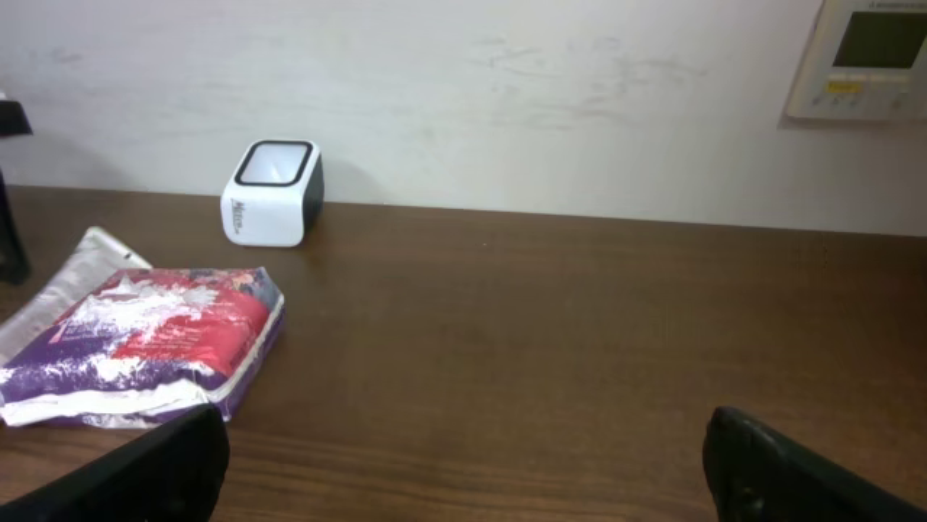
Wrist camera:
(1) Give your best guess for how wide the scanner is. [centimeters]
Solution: 11.3
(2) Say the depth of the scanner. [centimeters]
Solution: 50.2
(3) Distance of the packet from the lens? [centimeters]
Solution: 28.6
